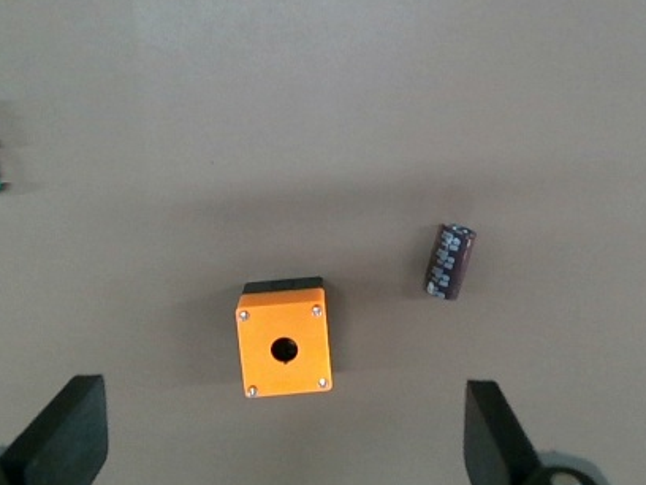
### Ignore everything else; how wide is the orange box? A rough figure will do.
7 centimetres.

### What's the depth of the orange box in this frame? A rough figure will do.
49 centimetres.

